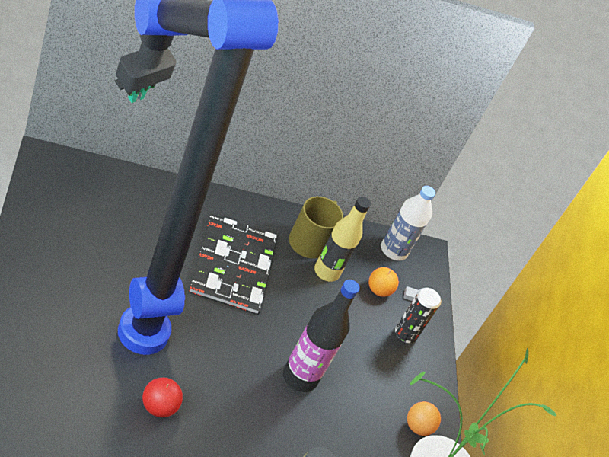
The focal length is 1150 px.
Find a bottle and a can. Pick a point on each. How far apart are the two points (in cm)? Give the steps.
Bottle: at (320, 341), depth ≈ 217.4 cm
Can: at (418, 315), depth ≈ 239.6 cm
Offset across the image ≈ 20.8 cm
Depth offset = 239.6 − 217.4 = 22.2 cm
Distance = √(offset across the image² + depth offset²) = √(20.8² + 22.2²) = 30.4 cm
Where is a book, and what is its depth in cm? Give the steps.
Pixel: (234, 263)
Edge pixels: (199, 253), (268, 273)
Span in pixels = √((268 − 199)² + (273 − 253)²) = 72 px
Actual span ≈ 15.2 cm
Distance from the camera = focal length × actual span / span in pixels = 1150 × 15.2 / 72 = 242.8 cm
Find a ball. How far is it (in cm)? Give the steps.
Pixel: (423, 418)
Edge pixels: (407, 418), (440, 418)
Span in pixels = 440 − 407 = 33 px
Actual span ≈ 6.5 cm
Distance from the camera = focal length × actual span / span in pixels = 1150 × 6.5 / 33 = 226.5 cm
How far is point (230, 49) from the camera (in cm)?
174.5
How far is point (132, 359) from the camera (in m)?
2.219
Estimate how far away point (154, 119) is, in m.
2.756
